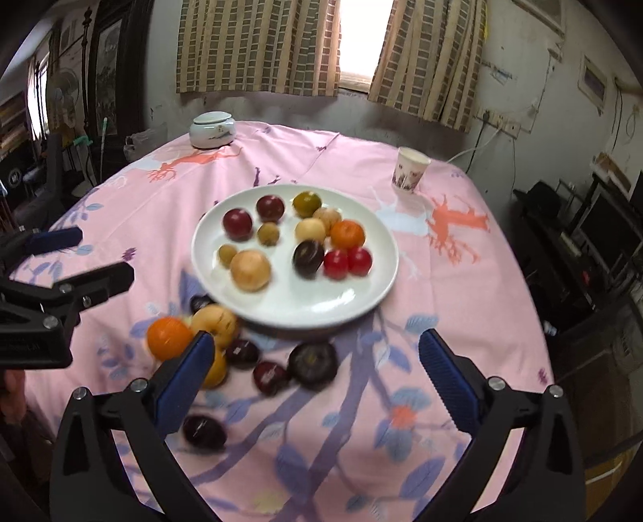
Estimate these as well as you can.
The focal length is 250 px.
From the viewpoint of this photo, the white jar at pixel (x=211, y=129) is 531 mm away.
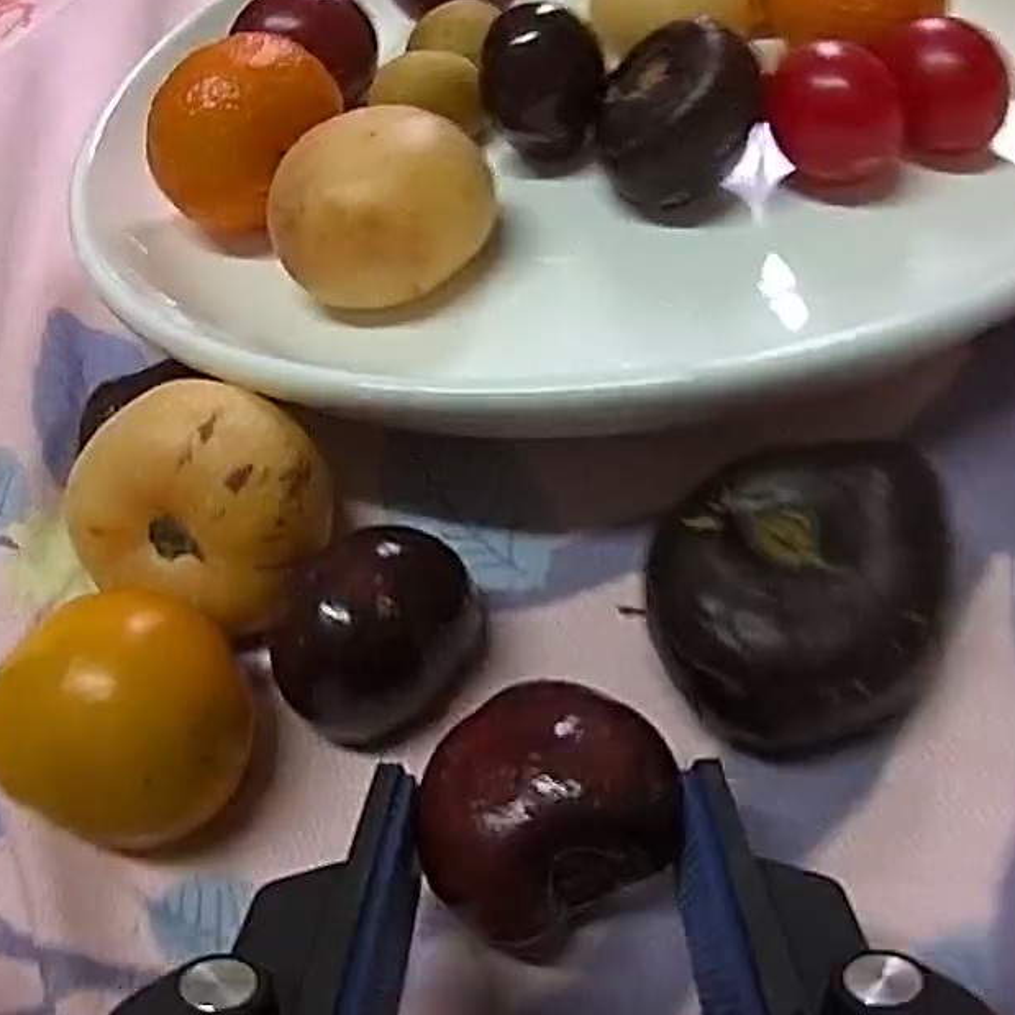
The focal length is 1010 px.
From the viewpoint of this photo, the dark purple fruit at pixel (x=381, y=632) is 137 mm away.
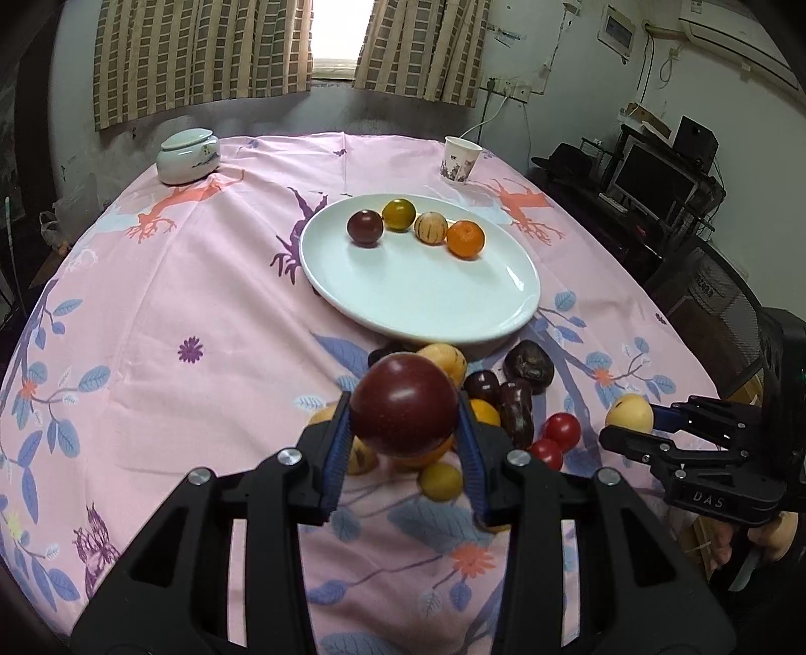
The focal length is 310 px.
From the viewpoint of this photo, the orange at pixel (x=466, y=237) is 343 mm away.
